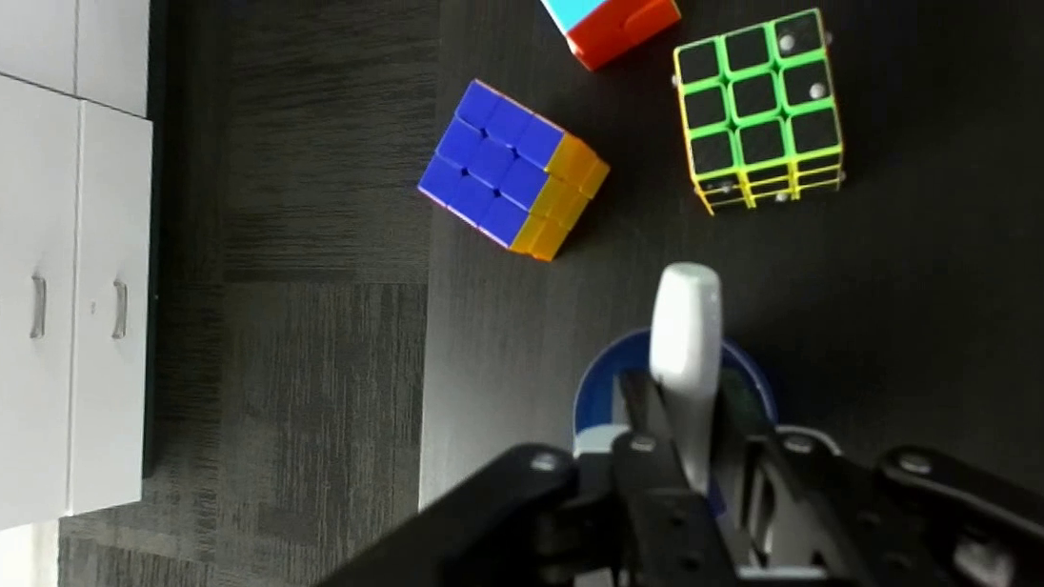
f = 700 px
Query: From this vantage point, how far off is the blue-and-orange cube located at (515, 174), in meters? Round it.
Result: 0.32
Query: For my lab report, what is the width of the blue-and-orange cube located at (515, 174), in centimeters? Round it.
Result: 8
